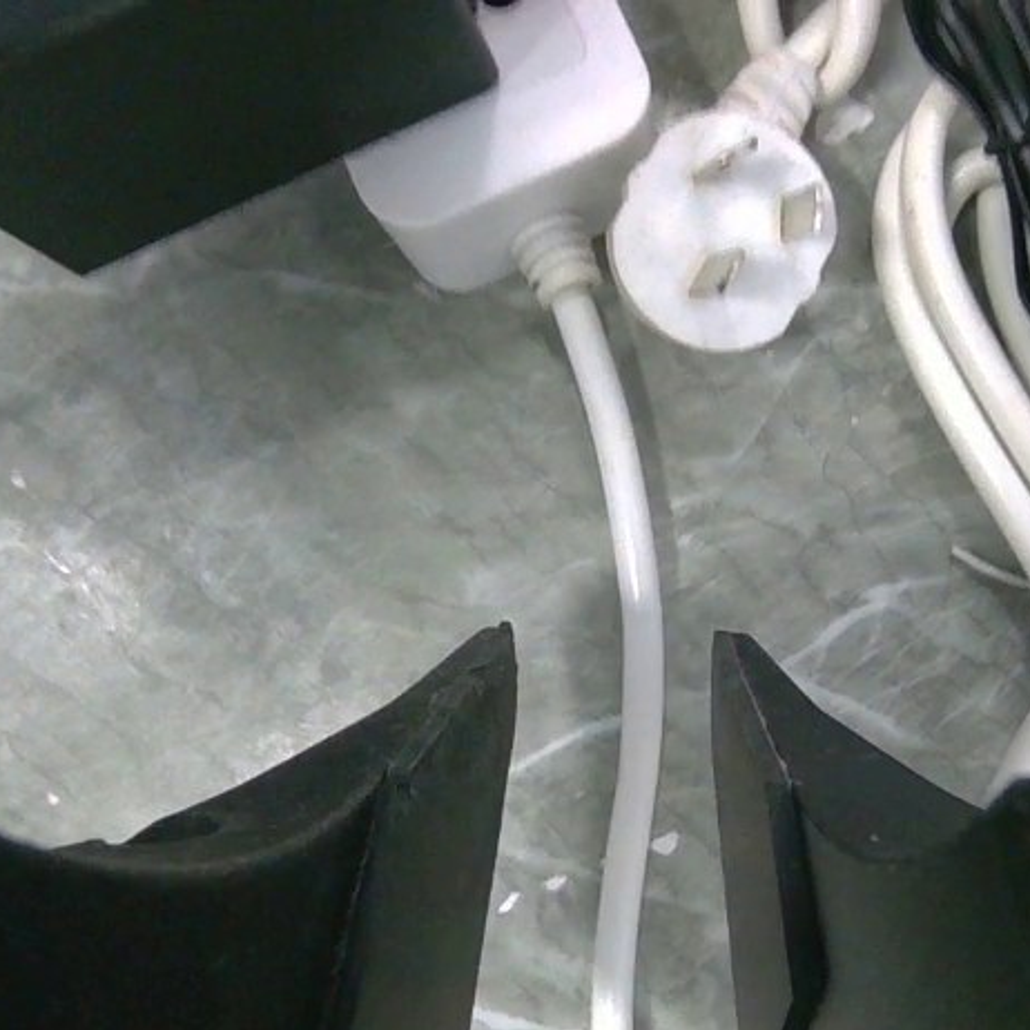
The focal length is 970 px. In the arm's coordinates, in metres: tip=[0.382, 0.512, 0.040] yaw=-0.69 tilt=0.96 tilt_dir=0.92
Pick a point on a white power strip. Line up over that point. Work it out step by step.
White power strip: at (511, 161)
Spot straight below the gripper: (625, 648)
Error right in the image ≈ -0.015 m
Error up in the image ≈ 0.075 m
Image right, in the arm's axes = (cos(yaw), sin(yaw)) = (cos(-0.69), sin(-0.69)) = (0.771, -0.637)
Image up, in the arm's axes = (-sin(yaw), cos(yaw)) = (0.637, 0.771)
Move = error right × image right + error up × image up = -0.015 × (0.771, -0.637) + 0.075 × (0.637, 0.771) = (0.036, 0.067) m
New position = tip + move = (0.382, 0.512) + (0.036, 0.067) = (0.418, 0.579) m
Length of the move = √(0.036² + 0.067²) = 0.076 m
Lined up before the move (within 0.02 m)? 0.076 ≥ 0.02, so no
